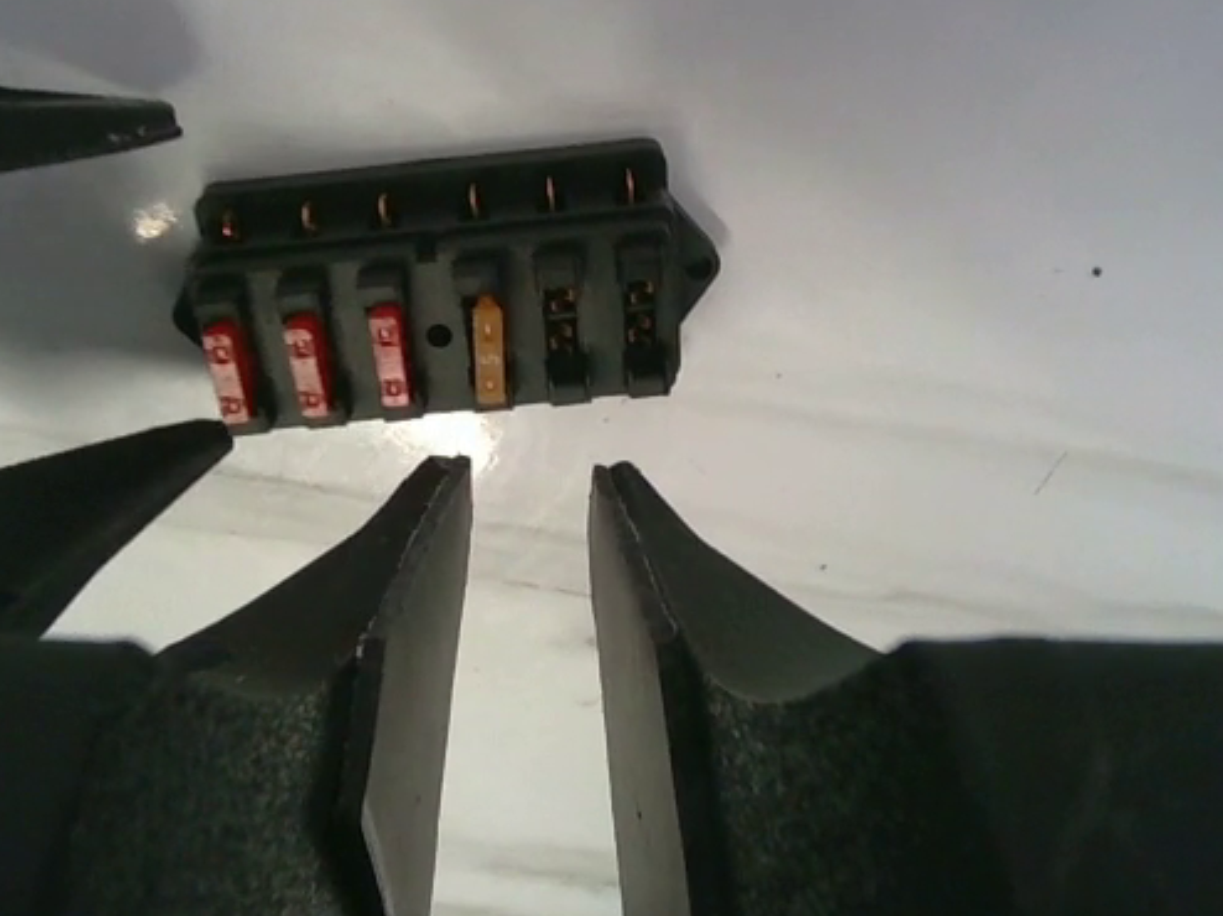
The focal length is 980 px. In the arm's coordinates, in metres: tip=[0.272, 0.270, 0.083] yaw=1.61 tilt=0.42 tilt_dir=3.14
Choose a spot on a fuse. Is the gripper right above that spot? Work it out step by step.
Fuse: pixel (387, 320)
Going straight down, the gripper lands at: (515, 346)
Error right in the picture ≈ -0.025 m
Error up in the picture ≈ 0.006 m
Picture right, in the arm's axes = (cos(yaw), sin(yaw)) = (cos(1.61), sin(1.61)) = (-0.039, 0.999)
Picture up, in the arm's axes = (-sin(yaw), cos(yaw)) = (-0.999, -0.039)
Move = error right * picture right + error up * picture up = -0.025 * (-0.039, 0.999) + 0.006 * (-0.999, -0.039) = (-0.005, -0.025) m
Goal = tip + move = (0.272, 0.270) + (-0.005, -0.025) = (0.267, 0.245) m
Length of the move = sqrt((-0.005)^2 + (-0.025)^2) = 0.025 m
Lined up (within 0.02 m)? 0.025 >= 0.02, so no
